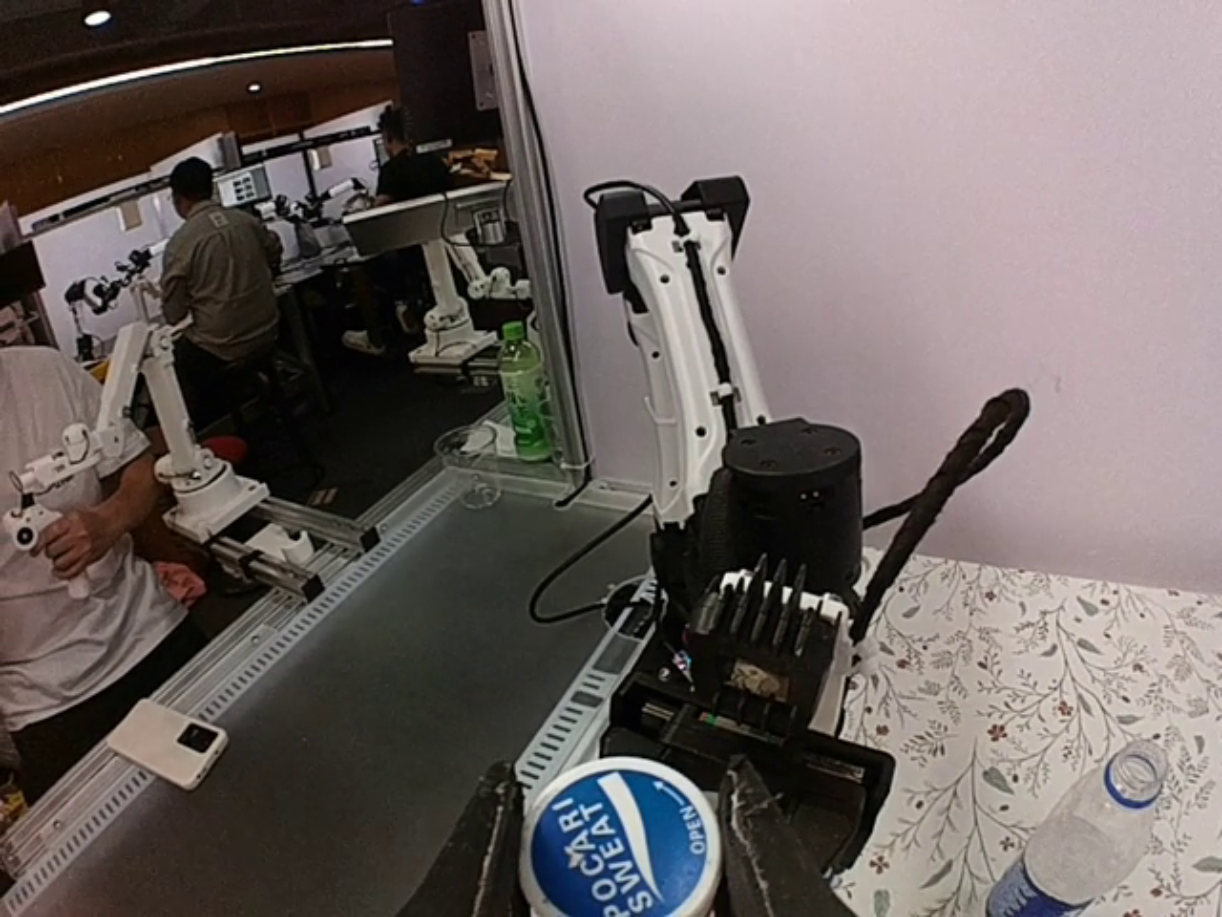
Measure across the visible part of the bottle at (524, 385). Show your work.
True span ≈ 20.6 cm
Edge pixels: (511, 324), (542, 460)
Span in pixels = √((542 − 511)² + (460 − 324)²) = 139 px
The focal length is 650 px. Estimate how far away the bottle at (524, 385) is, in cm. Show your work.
Distance from the camera = focal length × true span ÷ span in pixels = 650 × 20.6 ÷ 139 = 96.3 cm
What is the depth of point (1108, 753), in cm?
40.3
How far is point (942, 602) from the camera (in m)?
0.605
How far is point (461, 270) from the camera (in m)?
1.296
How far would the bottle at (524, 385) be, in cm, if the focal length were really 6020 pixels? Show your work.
Distance from the camera = focal length × true span ÷ span in pixels = 6020 × 20.6 ÷ 139 = 892.2 cm
